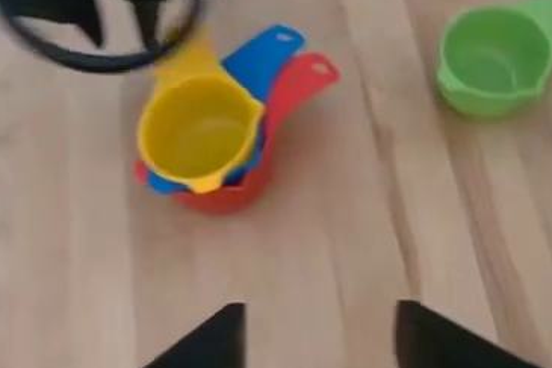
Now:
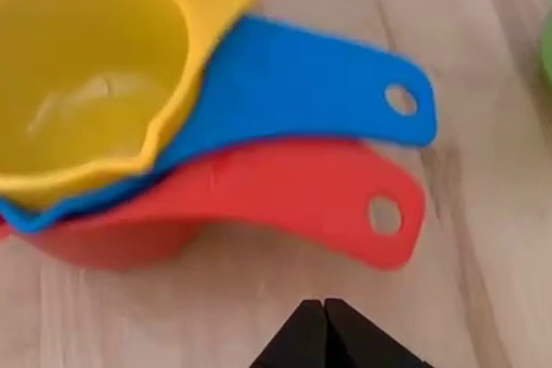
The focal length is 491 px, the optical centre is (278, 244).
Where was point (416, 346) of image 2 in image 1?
[369, 233]
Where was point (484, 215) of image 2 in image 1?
[404, 169]
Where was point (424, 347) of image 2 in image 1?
[372, 234]
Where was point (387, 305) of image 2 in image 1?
[355, 216]
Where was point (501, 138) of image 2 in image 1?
[414, 127]
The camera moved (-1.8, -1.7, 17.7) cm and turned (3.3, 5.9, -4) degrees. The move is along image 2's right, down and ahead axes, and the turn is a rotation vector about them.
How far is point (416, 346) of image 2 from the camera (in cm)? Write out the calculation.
Match in image 1: (369, 233)
Lens distortion: small
With the camera's turn undone = (369, 233) rotated by (-3.3, -5.9, 4) degrees = (317, 266)
Shift in x = 317 − 416 = -99 px
Pixels from centre = 317 − 278 = 39 px
Depth = (focal length × move right − pixels from centre × move ahead) ÷ shift = (491 × (-1.8) − 39 × 17.7) ÷ (-99) = (-883.8 − 690.3) ÷ (-99) = -1574.1 ÷ (-99) = 15.9 cm
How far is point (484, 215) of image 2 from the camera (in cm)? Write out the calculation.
Match in image 1: (404, 169)
Lens distortion: small
With the camera's turn undone = (404, 169) rotated by (-3.3, -5.9, 4) degrees = (354, 206)
Shift in x = 354 − 484 = -130 px
Pixels from centre = 354 − 278 = 76 px
Depth = (focal length × move right − pixels from centre × move ahead) ÷ shift = (491 × (-1.8) − 76 × 17.7) ÷ (-130) = (-883.8 − 1345.2) ÷ (-130) = -2229 ÷ (-130) = 17.1 cm
